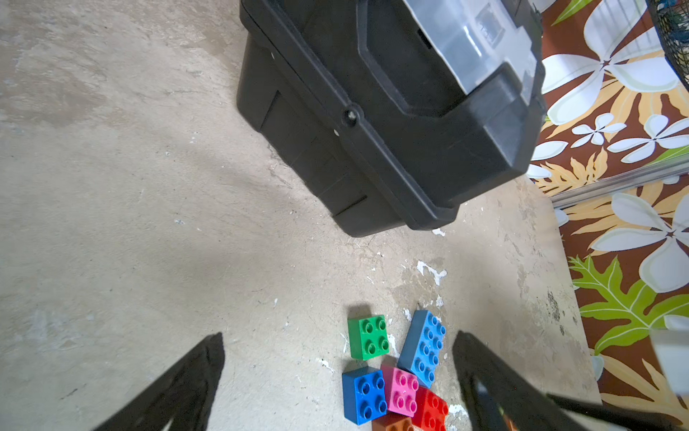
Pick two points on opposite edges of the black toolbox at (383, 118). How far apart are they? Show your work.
True span ≈ 23.2 cm
Opposite edges: (245, 118), (543, 118)
Span in the image = 543 - 245 = 298 px
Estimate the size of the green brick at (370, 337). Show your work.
True span ≈ 3.6 cm
Opposite edges: (349, 340), (387, 335)
Span in the image = √((387 - 349)² + (340 - 335)²) = 38 px
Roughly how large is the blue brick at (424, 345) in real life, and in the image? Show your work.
True span ≈ 6.2 cm
Opposite edges: (415, 374), (434, 316)
Span in the image = √((434 - 415)² + (374 - 316)²) = 61 px
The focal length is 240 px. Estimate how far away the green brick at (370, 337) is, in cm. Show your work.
Depth = focal length × true span / span in the image = 240 × 3.6 / 38 = 22.7 cm
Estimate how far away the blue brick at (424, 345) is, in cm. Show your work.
Depth = focal length × true span / span in the image = 240 × 6.2 / 61 = 24.4 cm
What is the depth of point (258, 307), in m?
0.194
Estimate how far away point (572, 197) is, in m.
0.749
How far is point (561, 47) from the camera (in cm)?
46.0
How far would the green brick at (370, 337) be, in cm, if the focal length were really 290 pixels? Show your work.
Depth = focal length × true span / span in the image = 290 × 3.6 / 38 = 27.5 cm
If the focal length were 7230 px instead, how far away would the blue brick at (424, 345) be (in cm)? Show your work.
Depth = focal length × true span / span in the image = 7230 × 6.2 / 61 = 734.9 cm
